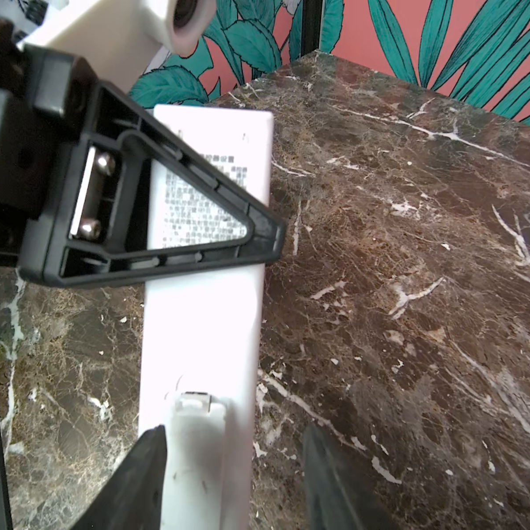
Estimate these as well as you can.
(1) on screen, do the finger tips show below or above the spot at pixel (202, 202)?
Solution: below
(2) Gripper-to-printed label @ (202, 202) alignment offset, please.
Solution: left by 1.0 cm / up by 5.8 cm
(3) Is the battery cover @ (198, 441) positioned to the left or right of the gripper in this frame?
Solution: left
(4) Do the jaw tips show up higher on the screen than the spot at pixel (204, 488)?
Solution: yes
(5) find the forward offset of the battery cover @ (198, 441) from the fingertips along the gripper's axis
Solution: 1.3 cm
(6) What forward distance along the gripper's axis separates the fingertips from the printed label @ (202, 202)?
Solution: 5.5 cm
